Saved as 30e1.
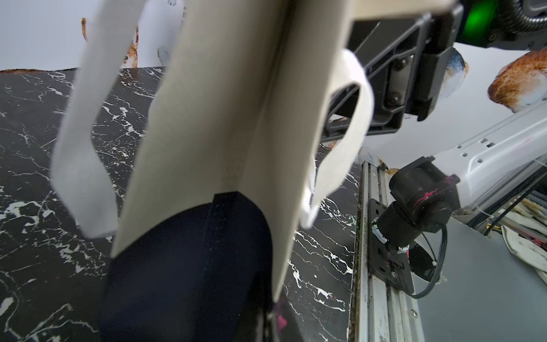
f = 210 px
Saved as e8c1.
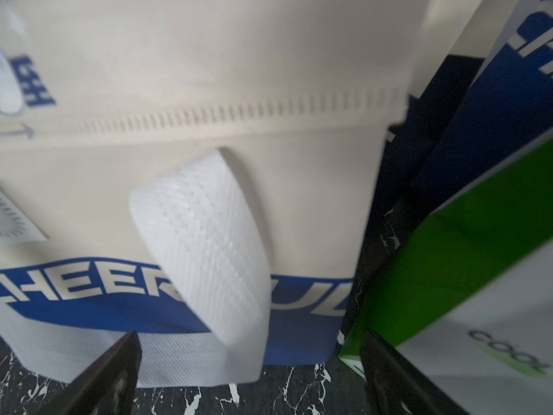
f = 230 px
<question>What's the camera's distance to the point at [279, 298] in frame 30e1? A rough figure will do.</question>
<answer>8 cm.</answer>
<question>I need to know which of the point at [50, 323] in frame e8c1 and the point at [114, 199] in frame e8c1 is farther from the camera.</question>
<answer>The point at [50, 323] in frame e8c1.</answer>
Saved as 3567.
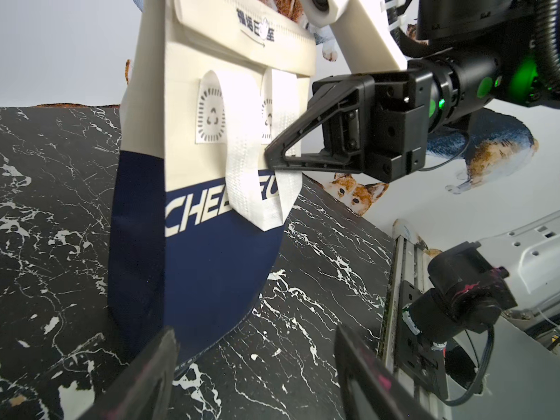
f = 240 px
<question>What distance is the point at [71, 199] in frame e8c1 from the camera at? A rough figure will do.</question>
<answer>7 cm.</answer>
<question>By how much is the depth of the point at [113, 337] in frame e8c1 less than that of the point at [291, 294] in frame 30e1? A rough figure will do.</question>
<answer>14 cm.</answer>
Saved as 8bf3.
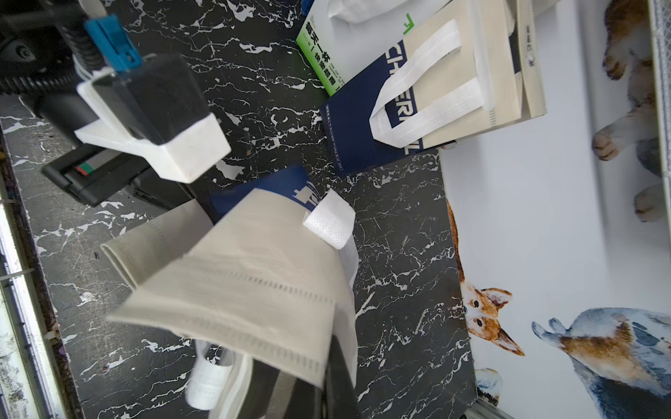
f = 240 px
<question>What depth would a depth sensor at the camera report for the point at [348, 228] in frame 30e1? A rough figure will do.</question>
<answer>40 cm.</answer>
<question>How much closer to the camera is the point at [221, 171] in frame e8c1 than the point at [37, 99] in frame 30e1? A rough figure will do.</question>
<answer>28 cm.</answer>
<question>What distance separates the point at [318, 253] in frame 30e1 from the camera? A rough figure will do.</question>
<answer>33 cm.</answer>
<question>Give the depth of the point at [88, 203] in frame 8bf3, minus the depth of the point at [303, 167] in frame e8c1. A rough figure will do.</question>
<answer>7 cm.</answer>
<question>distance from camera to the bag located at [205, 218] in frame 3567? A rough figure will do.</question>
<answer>14 cm.</answer>
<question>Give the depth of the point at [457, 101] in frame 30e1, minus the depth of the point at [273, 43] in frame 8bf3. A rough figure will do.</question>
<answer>13 cm.</answer>
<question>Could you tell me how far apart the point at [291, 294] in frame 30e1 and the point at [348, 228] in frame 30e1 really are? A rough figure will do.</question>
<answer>19 cm.</answer>
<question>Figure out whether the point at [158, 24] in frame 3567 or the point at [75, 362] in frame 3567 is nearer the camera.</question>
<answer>The point at [158, 24] in frame 3567.</answer>
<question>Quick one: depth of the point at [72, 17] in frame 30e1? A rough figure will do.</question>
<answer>43 cm.</answer>
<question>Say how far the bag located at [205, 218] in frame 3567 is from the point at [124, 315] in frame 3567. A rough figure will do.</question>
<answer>13 cm.</answer>
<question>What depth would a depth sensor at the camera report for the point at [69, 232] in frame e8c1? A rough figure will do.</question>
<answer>8 cm.</answer>
